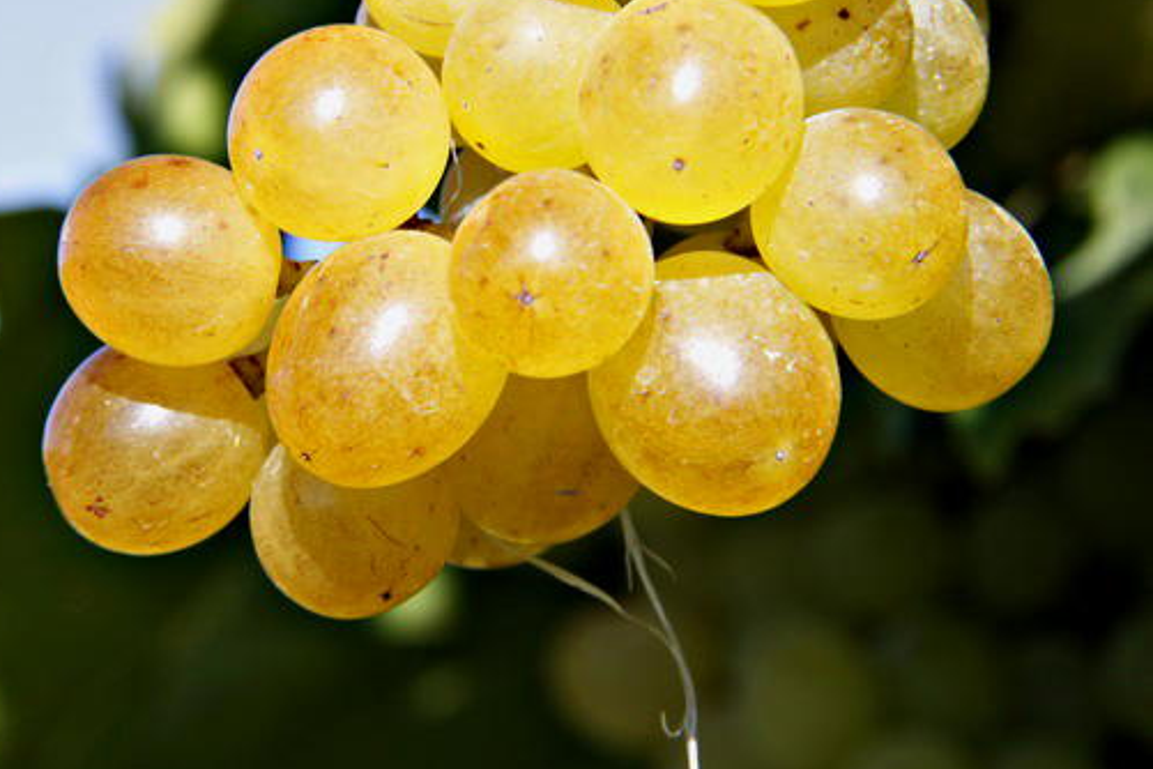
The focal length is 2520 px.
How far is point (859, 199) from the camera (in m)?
0.19
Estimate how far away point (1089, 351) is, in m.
0.27
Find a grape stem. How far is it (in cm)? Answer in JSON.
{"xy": [654, 629], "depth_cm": 20.7}
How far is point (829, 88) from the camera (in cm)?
19.7
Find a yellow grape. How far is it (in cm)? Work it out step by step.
Pixel: (721, 390)
Endpoints: (719, 514), (723, 254)
Size in the image = sqrt((723 - 719)^2 + (514 - 254)^2) = 260 px
True size ≈ 1.9 cm
Depth = focal length * true size / size in the image = 2520 * 1.9 / 260 = 18.4 cm
